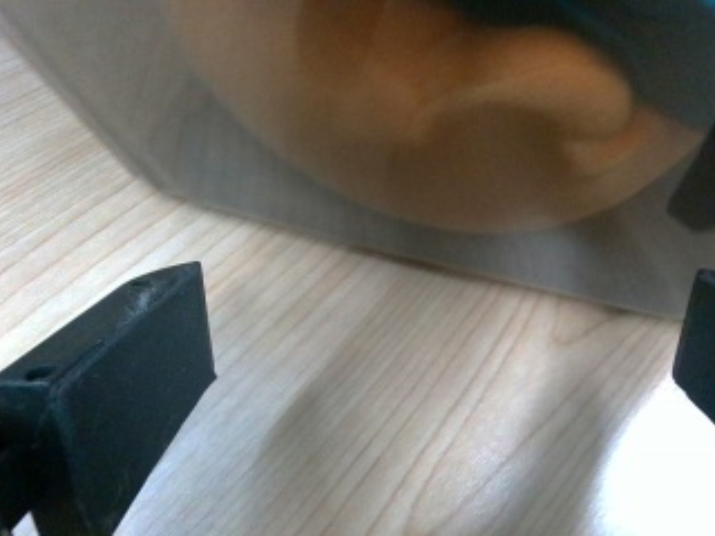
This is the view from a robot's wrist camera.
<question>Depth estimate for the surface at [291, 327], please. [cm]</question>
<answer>The camera is 12.9 cm from the surface at [291, 327].</answer>
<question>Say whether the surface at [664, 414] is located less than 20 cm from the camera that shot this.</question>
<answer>yes</answer>
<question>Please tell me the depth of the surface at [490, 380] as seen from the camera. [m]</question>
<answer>The camera is 0.118 m from the surface at [490, 380].</answer>
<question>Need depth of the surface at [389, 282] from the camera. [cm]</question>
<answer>The depth is 13.3 cm.</answer>
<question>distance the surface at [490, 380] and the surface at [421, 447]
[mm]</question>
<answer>About 24 mm apart.</answer>
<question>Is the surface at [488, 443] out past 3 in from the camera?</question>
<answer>yes</answer>
